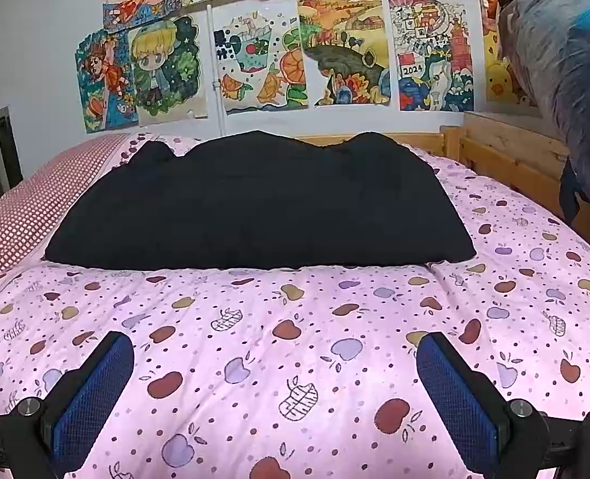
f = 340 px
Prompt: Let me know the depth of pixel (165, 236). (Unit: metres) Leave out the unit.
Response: 0.351

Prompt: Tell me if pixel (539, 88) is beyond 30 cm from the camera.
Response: Yes.

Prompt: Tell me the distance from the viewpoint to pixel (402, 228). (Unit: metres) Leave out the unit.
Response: 0.326

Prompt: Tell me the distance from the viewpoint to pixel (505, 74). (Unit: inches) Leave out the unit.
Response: 33.2

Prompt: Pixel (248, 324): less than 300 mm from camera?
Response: Yes.

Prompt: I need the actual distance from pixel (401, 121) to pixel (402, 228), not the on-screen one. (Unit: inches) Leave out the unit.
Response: 29.7

